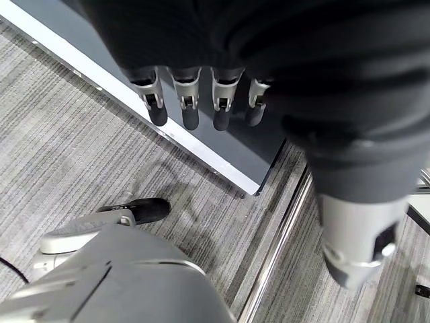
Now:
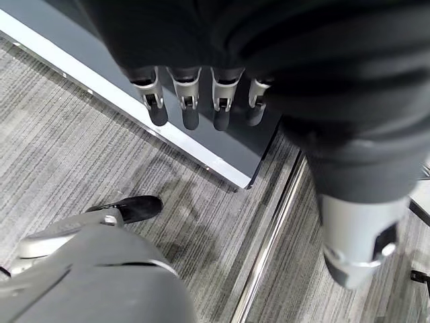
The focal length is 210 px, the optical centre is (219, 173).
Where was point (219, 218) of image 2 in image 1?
[225, 223]
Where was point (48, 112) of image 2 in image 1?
[65, 112]
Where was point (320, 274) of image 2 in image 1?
[325, 285]
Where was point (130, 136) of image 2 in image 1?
[142, 140]
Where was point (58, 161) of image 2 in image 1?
[73, 161]
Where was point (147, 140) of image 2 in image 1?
[159, 143]
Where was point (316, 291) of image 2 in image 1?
[320, 302]
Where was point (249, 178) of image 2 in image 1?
[258, 185]
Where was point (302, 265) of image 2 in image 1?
[306, 274]
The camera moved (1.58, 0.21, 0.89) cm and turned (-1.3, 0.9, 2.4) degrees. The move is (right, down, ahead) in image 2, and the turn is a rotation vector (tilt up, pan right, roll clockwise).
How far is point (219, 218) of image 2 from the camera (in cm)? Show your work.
Match in image 1: (225, 223)
Lens distortion: small
With the camera's turn undone = (225, 223) rotated by (1.3, -0.9, -2.4) degrees = (224, 218)
Shift in x = 224 - 219 = 5 px, too small to triangulate
Depth ~ 67.4 cm
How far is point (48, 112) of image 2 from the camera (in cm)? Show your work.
Match in image 1: (65, 112)
Lens distortion: small
With the camera's turn undone = (65, 112) rotated by (1.3, -0.9, -2.4) degrees = (56, 113)
Shift in x = 56 - 48 = 8 px, too small to triangulate
Depth ~ 52.7 cm
